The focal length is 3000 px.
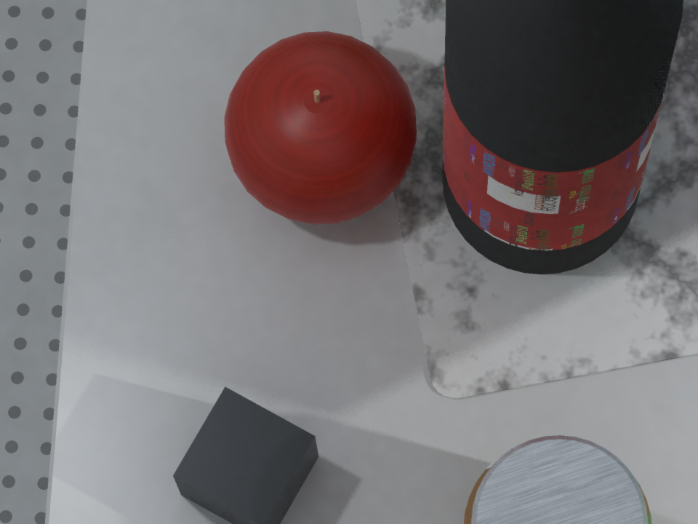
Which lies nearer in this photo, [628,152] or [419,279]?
[628,152]

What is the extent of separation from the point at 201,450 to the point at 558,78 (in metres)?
0.27

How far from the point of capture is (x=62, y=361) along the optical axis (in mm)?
1323

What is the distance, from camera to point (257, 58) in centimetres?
129.6

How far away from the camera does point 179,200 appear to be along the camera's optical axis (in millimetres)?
1342

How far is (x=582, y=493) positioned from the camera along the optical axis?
118.8 cm

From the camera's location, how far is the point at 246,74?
50.83 inches

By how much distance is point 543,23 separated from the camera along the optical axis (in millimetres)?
1073

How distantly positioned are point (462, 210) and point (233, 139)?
10.3 cm

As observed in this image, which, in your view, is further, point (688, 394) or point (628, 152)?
point (688, 394)

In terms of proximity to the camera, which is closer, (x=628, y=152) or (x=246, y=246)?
(x=628, y=152)

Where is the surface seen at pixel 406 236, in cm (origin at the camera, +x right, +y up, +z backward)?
(2.6, 1.1, -133.2)

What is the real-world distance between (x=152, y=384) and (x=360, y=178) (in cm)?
13.5

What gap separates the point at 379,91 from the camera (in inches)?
50.27

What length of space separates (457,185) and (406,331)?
0.09 m

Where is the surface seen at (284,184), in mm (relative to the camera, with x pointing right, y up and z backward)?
(-27, 33, -1276)

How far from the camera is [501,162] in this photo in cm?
118.4
